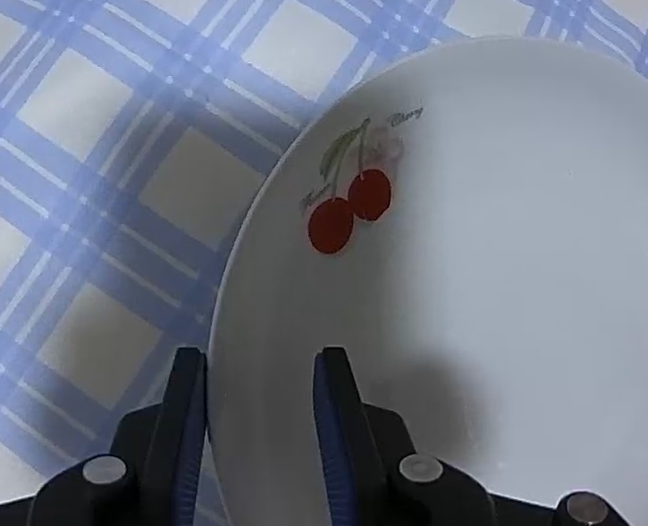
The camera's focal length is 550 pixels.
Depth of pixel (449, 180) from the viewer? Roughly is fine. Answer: 15cm
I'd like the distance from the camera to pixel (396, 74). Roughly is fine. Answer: 13cm
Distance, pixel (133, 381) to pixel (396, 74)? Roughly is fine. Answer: 11cm
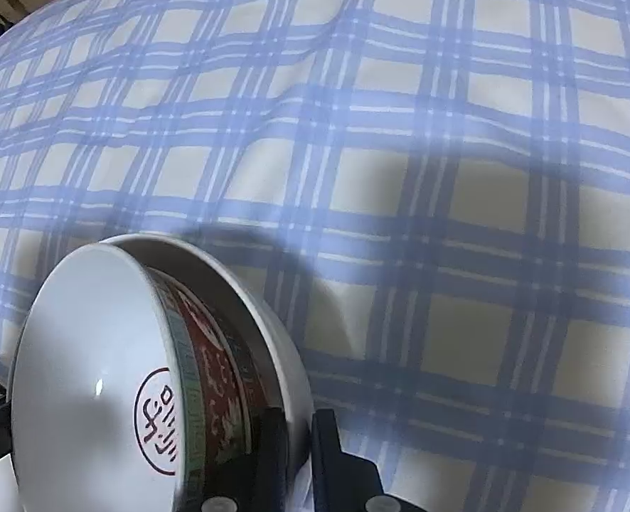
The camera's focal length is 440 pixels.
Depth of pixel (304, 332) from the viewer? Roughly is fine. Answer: 17cm
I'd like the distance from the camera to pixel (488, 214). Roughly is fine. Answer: 16cm
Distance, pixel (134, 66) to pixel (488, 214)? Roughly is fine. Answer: 23cm
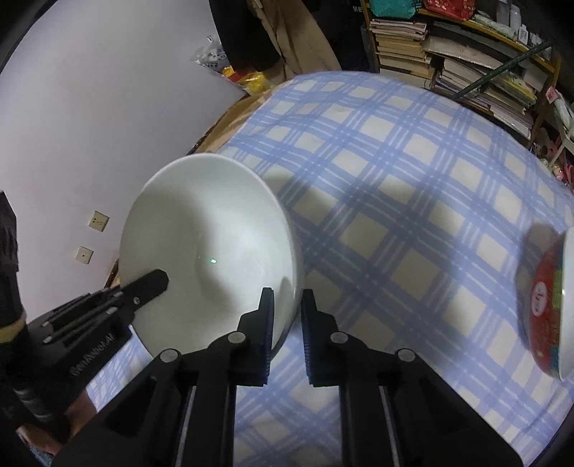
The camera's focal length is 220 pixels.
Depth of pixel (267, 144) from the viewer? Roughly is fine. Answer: 24cm
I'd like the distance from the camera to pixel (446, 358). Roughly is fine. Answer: 11cm
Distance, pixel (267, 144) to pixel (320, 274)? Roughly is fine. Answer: 16cm
